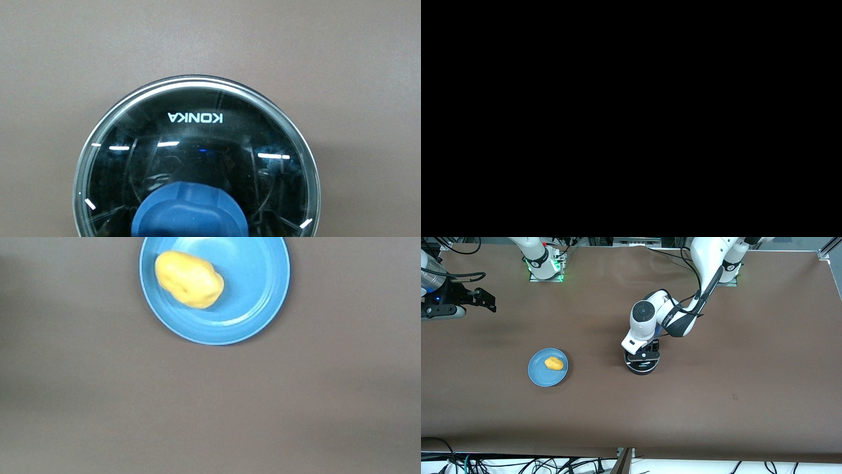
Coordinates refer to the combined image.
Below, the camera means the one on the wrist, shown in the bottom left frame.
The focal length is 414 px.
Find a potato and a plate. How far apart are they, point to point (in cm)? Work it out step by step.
Potato: pixel (190, 280), depth ~ 51.1 cm
Plate: pixel (256, 298), depth ~ 56.7 cm
Difference in the image plane ~ 8.2 cm
Depth difference = 56.7 - 51.1 = 5.6 cm
Total distance = sqrt(difference in the image plane**2 + depth difference**2) = sqrt(8.2**2 + 5.6**2) = 9.9 cm
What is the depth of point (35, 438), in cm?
61.9
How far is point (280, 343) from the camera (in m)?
0.589
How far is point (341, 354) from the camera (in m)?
0.593
